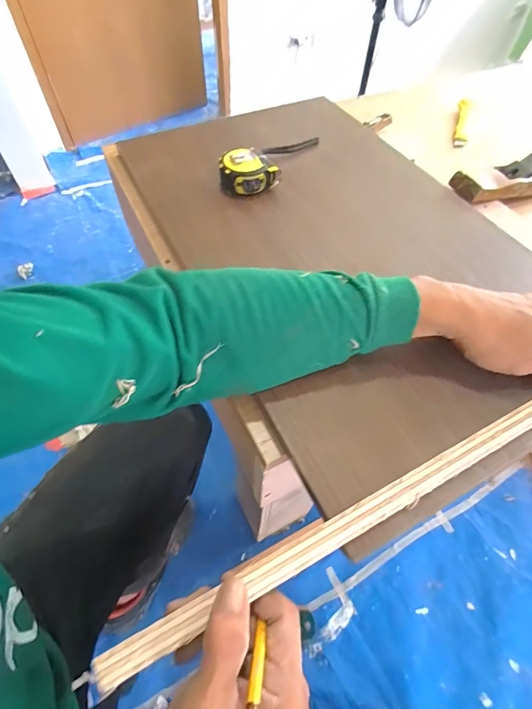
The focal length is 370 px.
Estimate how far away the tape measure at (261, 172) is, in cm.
53.4
